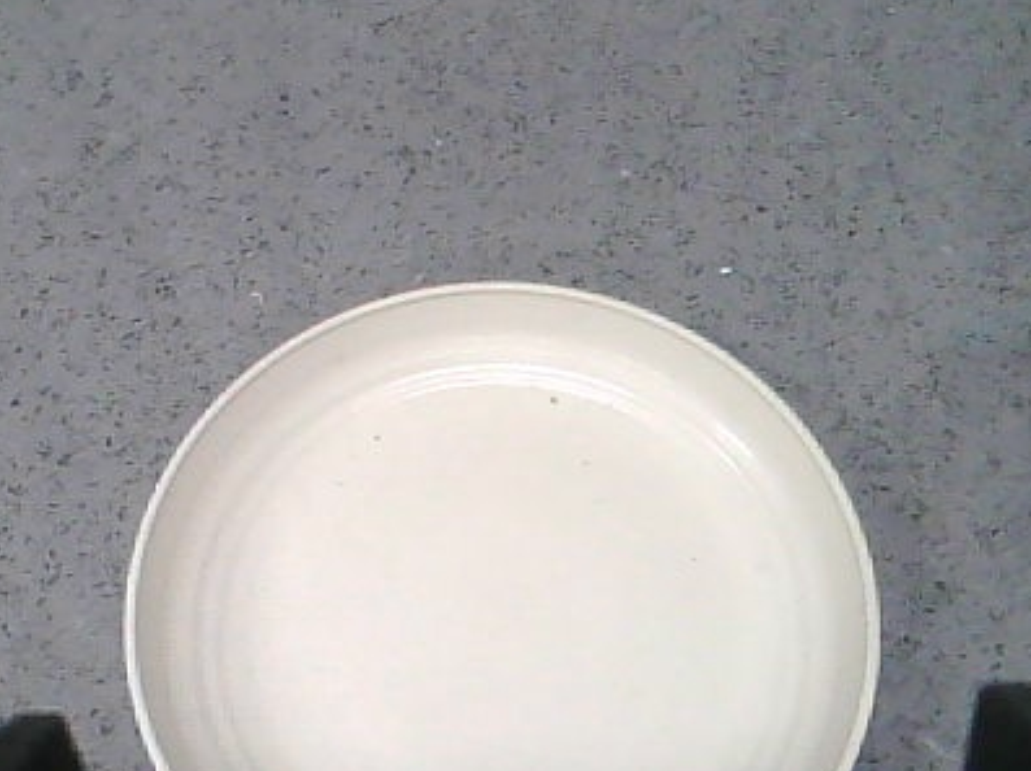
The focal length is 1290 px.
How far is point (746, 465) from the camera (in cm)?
36.9
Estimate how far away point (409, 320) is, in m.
0.382
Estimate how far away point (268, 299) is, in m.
0.412
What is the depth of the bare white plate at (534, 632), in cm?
32.6
